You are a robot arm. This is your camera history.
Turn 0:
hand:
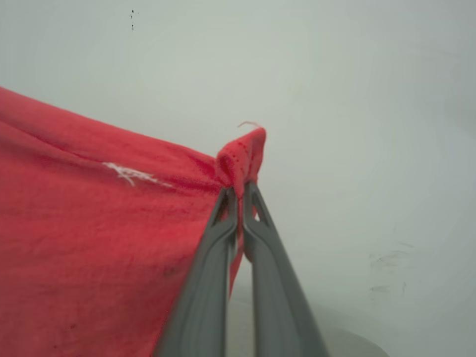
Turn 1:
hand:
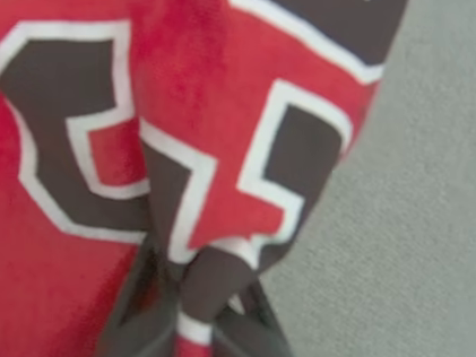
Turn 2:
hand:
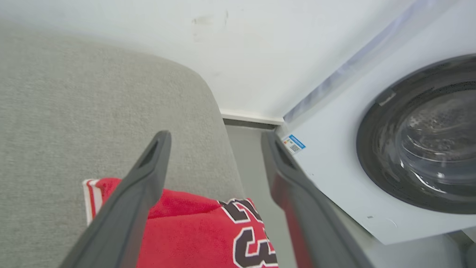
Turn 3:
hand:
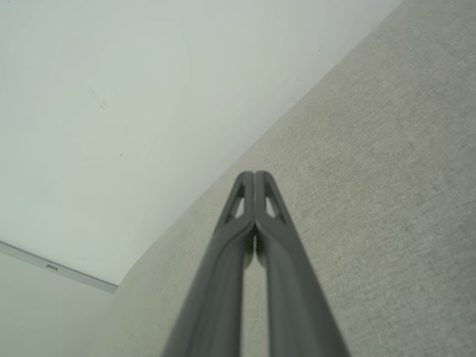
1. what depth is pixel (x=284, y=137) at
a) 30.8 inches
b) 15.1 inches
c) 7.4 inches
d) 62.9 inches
b
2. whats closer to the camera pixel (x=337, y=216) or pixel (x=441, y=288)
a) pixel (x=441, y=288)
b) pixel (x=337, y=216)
a
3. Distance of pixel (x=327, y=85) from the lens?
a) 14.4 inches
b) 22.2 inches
a
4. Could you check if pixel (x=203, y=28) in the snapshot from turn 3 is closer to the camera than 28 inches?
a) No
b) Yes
b
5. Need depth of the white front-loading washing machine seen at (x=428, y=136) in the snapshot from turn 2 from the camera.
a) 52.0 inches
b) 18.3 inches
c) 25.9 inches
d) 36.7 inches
c
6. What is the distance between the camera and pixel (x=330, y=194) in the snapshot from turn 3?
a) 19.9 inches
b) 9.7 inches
b
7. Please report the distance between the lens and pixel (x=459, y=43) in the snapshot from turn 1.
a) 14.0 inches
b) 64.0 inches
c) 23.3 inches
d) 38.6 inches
a
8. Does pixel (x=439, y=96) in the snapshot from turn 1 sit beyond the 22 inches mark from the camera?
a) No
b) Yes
a
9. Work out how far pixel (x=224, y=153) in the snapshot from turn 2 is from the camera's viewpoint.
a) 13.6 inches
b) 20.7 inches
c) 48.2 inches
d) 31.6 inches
a
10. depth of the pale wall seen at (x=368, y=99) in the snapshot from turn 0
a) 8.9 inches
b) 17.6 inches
b
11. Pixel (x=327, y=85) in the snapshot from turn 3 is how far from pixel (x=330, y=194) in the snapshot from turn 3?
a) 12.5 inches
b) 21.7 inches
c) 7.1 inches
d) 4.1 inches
c
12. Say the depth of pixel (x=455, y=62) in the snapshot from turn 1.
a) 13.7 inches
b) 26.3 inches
a
